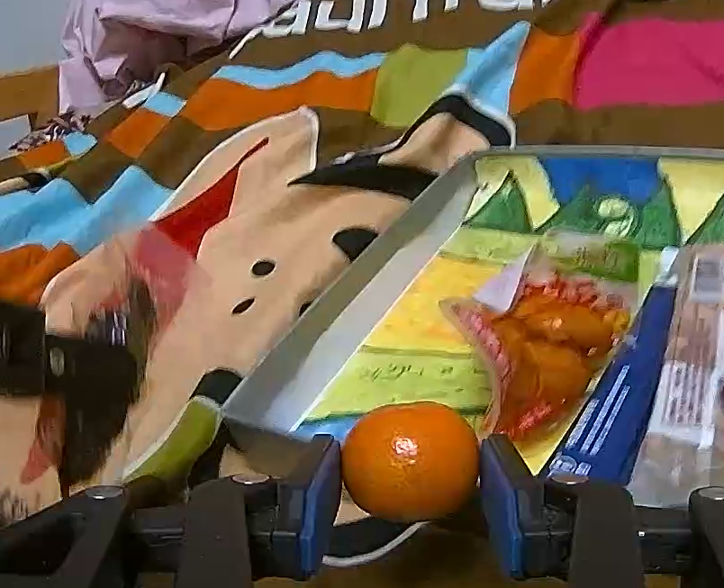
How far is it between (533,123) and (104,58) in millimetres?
559

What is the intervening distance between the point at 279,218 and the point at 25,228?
19.2 centimetres

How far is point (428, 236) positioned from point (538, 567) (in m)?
0.29

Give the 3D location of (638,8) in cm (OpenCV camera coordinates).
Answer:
(20.8, -22.0, 45.2)

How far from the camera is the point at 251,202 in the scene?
41.2 cm

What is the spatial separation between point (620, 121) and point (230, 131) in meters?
0.28

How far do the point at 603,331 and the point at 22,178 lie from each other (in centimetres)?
47.6

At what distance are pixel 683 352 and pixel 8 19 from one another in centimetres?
142.6

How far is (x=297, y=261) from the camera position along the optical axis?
0.37 m

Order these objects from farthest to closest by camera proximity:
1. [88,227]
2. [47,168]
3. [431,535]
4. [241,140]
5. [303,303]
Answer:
[47,168], [241,140], [88,227], [303,303], [431,535]

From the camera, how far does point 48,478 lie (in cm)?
25.6

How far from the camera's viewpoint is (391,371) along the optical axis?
11.96 inches

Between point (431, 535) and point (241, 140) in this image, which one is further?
point (241, 140)

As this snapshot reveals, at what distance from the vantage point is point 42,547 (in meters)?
0.08

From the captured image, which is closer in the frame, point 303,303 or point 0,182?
point 303,303

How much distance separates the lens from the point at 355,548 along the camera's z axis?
215mm

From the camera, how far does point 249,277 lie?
374 millimetres

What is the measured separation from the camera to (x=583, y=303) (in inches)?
10.15

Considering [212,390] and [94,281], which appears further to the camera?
[94,281]

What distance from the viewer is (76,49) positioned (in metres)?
0.79

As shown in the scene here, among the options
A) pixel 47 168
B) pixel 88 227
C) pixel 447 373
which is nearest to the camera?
pixel 447 373

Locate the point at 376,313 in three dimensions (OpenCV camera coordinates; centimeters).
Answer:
(0.7, 1.0, 33.8)

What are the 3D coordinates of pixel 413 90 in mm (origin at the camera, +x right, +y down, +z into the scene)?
(36, -144, 463)
